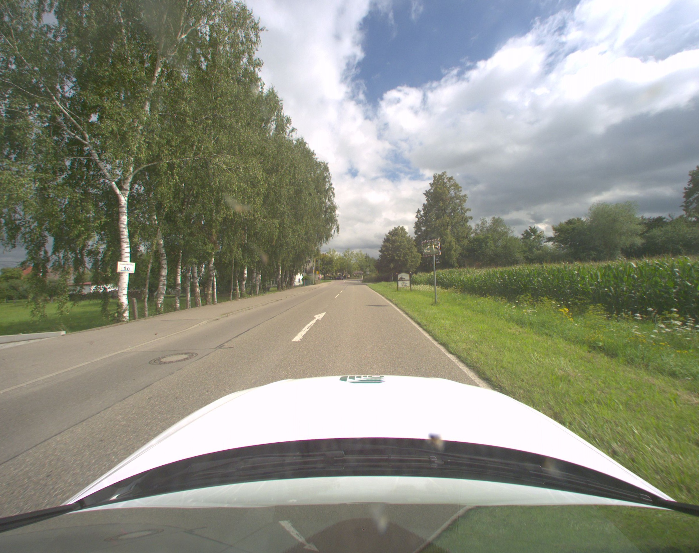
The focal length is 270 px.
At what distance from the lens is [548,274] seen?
41.9ft

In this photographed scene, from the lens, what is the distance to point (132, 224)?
1068 centimetres

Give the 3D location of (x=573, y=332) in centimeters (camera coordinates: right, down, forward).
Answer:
(517, 127, 611)

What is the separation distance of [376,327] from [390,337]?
50.3 inches

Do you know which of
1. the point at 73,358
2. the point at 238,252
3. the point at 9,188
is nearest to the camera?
the point at 73,358

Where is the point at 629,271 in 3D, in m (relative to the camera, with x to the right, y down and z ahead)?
(9.40, -0.15, 8.81)

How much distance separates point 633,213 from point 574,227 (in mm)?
9015

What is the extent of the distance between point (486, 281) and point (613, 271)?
8496 millimetres

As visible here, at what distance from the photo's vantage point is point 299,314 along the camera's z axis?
10768 mm

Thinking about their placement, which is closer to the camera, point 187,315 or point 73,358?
point 73,358

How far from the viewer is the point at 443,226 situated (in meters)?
58.0

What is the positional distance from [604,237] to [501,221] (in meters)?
17.3

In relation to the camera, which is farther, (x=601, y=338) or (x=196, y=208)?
(x=196, y=208)

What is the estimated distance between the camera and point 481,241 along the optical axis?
5623 centimetres

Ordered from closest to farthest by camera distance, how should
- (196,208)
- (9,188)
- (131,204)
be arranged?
1. (9,188)
2. (131,204)
3. (196,208)

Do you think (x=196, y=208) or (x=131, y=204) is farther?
(x=196, y=208)

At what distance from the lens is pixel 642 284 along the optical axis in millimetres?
7878

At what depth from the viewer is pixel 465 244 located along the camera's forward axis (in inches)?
2270

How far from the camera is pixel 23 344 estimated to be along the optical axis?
21.7 ft

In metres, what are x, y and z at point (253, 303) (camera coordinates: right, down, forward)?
(-5.41, 1.48, 15.59)

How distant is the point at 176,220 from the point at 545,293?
658 inches

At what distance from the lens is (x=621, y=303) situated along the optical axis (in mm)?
8744

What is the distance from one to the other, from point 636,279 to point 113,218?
17.6 m
